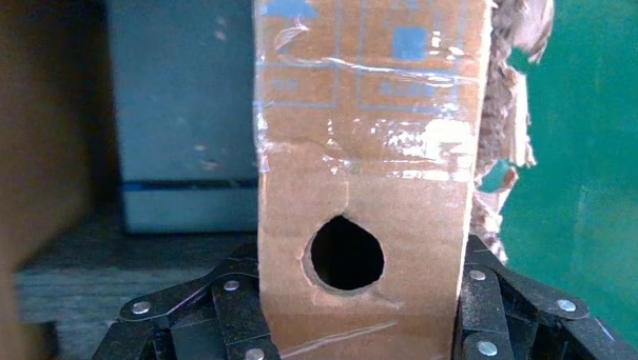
Where in the image do you see any box, and how far from the camera (in inches)? (373,153), 3.9 inches
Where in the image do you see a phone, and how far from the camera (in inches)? not in frame
Give the 3D distance separating the spot at pixel (541,67) and the spot at pixel (547,198). (in inches) 3.9 inches
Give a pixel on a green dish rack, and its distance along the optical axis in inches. green dish rack not found
